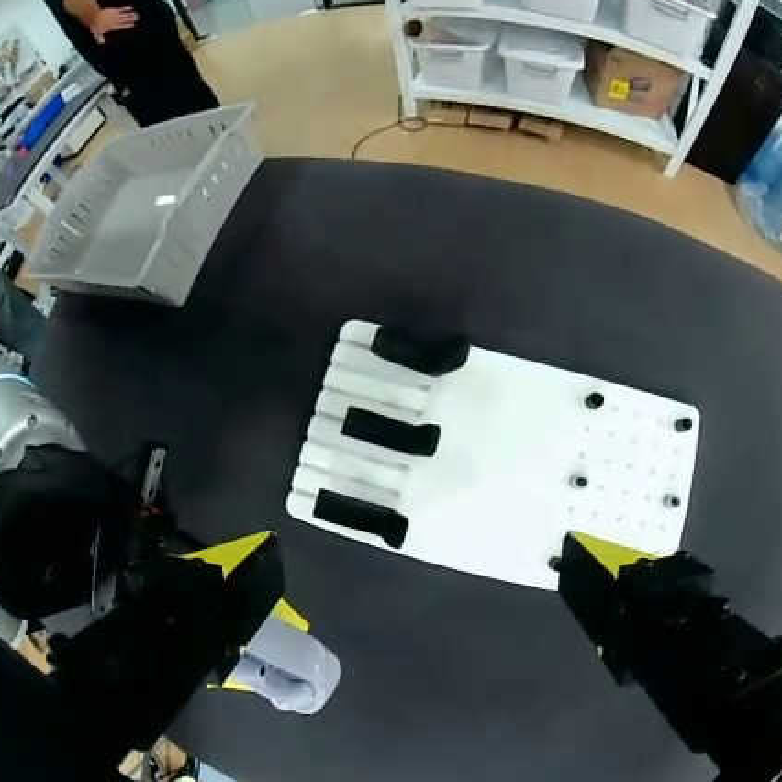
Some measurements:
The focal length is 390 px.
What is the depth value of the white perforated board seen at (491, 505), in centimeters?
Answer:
~25.9 centimeters
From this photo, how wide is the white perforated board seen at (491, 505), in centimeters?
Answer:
~15.7 centimeters
